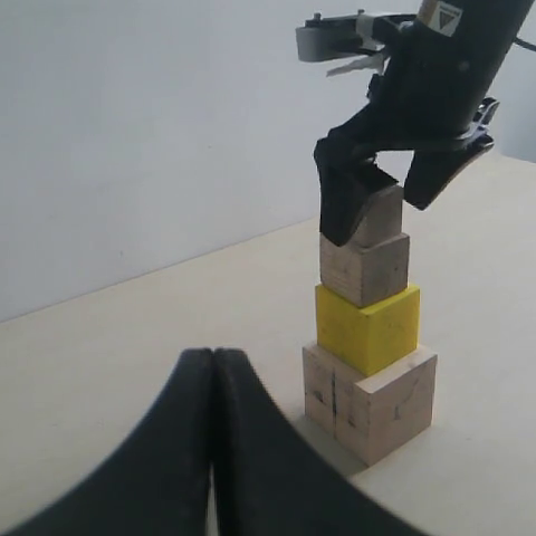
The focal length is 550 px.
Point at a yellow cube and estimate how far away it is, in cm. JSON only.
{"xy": [369, 337], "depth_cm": 43.1}
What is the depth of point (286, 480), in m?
0.070
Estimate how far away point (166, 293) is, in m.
0.748
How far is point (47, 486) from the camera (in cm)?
47.9
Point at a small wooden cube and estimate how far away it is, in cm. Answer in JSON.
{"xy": [366, 276], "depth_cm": 41.7}
